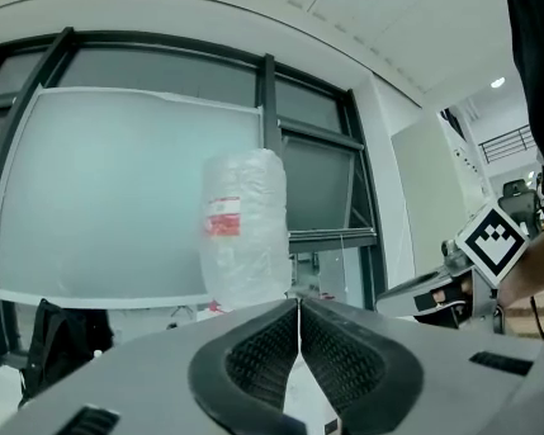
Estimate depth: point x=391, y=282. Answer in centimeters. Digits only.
133.6

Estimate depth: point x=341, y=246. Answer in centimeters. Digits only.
134.3

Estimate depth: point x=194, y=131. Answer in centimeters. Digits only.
115.1

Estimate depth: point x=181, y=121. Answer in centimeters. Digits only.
112.7

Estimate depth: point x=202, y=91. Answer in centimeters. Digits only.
128.2

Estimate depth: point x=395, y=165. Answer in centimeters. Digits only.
134.8

